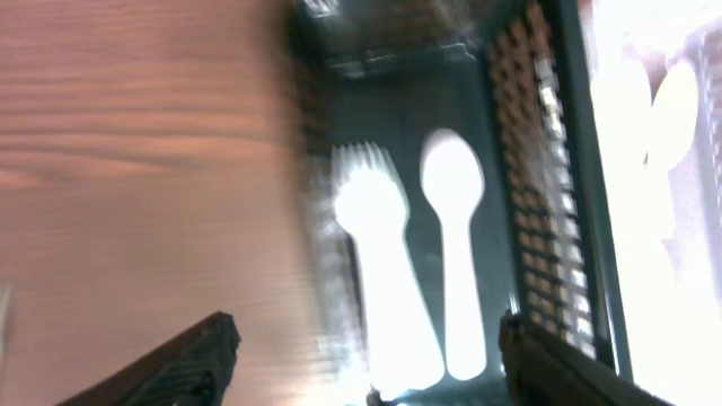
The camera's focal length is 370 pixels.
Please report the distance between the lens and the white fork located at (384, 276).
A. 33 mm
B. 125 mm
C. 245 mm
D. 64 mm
C

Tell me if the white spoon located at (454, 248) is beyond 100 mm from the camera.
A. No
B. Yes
B

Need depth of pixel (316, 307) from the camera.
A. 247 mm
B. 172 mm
A

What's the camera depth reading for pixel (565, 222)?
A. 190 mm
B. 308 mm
A

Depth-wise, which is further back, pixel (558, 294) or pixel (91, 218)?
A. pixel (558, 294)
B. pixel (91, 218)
B

